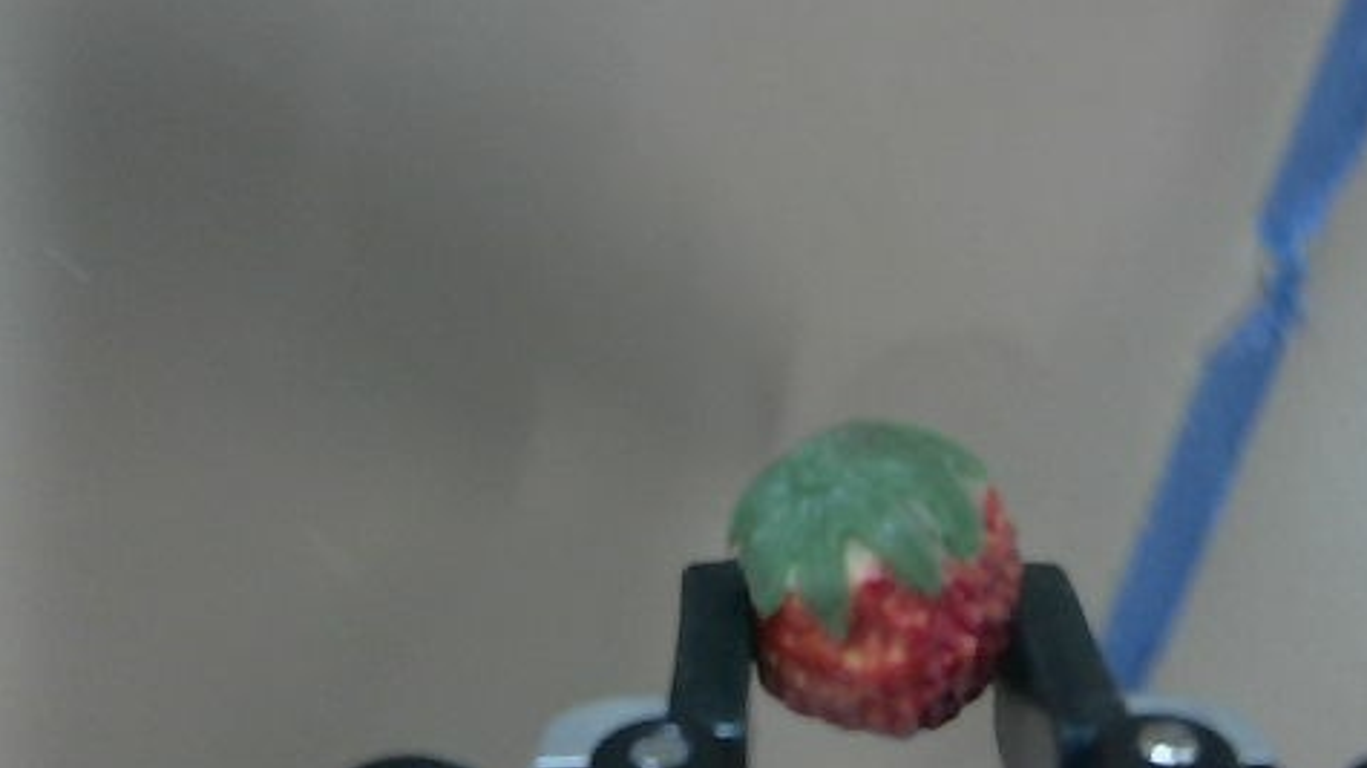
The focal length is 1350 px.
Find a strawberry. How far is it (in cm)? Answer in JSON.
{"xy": [873, 614], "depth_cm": 13.7}
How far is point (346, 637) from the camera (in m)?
0.185
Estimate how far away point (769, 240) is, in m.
0.167
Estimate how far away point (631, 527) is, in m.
0.180
